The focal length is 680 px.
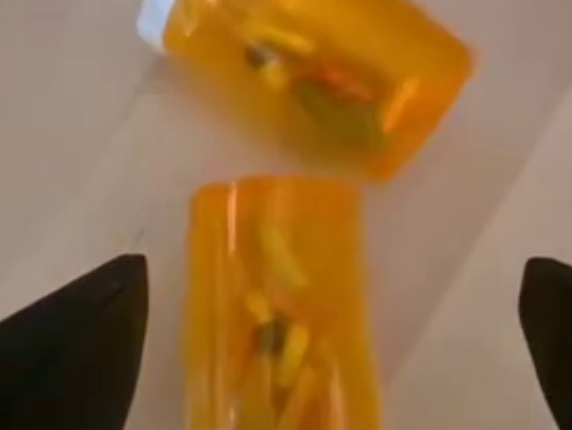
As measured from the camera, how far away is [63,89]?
17.3cm

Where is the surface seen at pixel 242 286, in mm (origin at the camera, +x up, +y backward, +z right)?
(-15, -140, -9)

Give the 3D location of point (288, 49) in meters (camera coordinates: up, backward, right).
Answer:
(0.037, -0.150, 0.000)

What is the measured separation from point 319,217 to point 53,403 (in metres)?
0.082

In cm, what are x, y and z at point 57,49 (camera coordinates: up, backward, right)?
(4.3, -17.4, -6.0)

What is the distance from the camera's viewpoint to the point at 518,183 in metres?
0.181

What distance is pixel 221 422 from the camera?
0.135 metres

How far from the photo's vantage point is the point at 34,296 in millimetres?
164

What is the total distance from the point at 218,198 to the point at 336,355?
4.1cm

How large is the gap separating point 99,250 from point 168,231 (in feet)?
0.058

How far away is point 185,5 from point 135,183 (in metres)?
0.049

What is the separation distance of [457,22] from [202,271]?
10.1 centimetres

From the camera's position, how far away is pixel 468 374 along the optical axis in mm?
172

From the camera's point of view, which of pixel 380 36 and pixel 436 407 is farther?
pixel 436 407

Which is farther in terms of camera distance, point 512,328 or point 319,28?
point 512,328

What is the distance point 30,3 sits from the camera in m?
0.175

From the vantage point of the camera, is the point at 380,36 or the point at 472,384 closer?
the point at 380,36

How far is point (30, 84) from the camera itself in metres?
0.172

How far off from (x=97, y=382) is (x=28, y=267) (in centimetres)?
8.7

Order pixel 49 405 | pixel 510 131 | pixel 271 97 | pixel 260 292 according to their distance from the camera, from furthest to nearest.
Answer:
pixel 510 131 → pixel 271 97 → pixel 260 292 → pixel 49 405

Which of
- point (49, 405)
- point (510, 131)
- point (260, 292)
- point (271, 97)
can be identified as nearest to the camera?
point (49, 405)

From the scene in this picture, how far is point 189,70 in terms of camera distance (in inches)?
6.95

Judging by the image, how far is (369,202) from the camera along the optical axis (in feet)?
0.578
